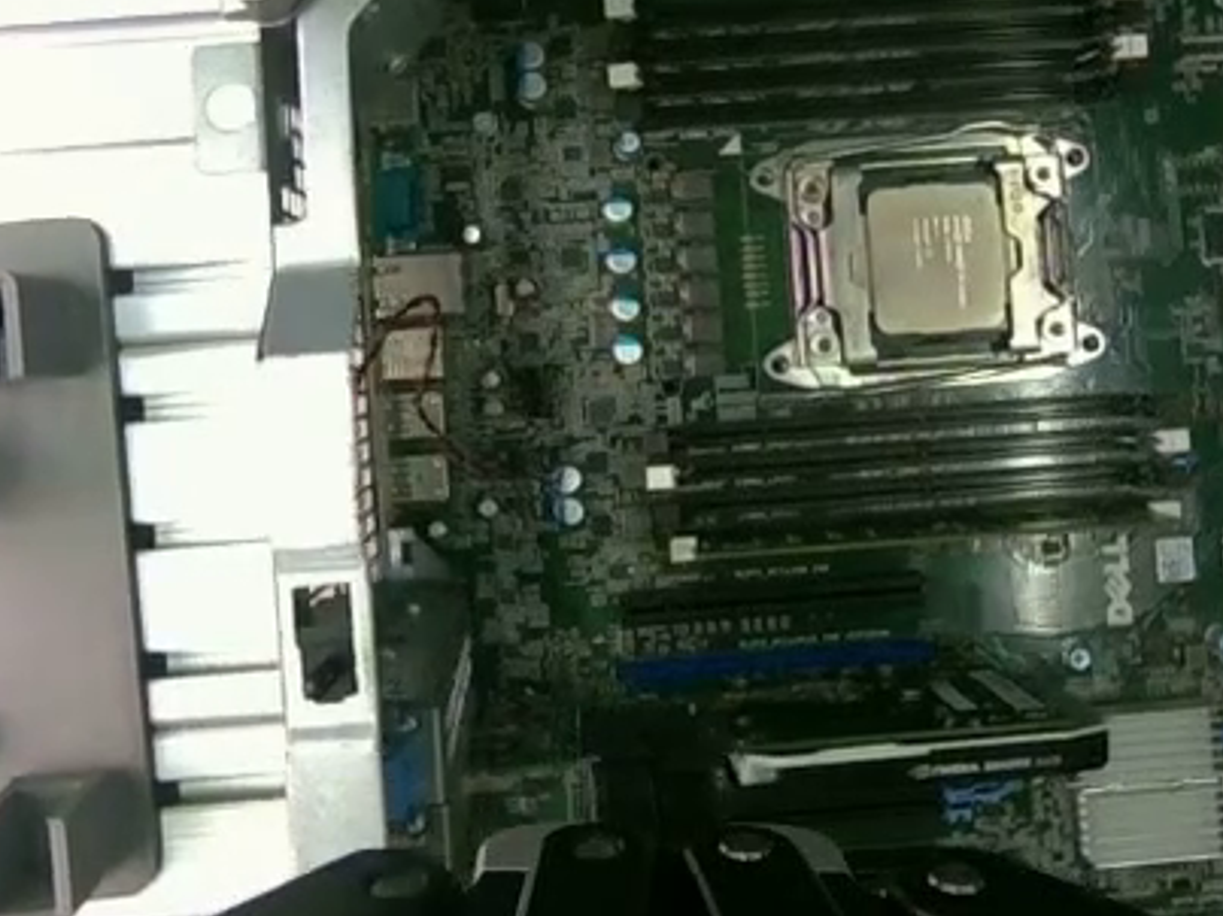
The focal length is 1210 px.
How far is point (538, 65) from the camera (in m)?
0.353
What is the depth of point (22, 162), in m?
0.374
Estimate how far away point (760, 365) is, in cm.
35.7
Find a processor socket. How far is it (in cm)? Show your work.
Position in the image: (930, 244)
Opposite edges: (794, 269), (1069, 247)
Size in pixels = sqrt((1069 - 794)^2 + (269 - 247)^2) = 276 px
Real size: about 8.2 cm
Depth = focal length * real size / size in pixels = 1210 * 8.2 / 276 = 35.9 cm
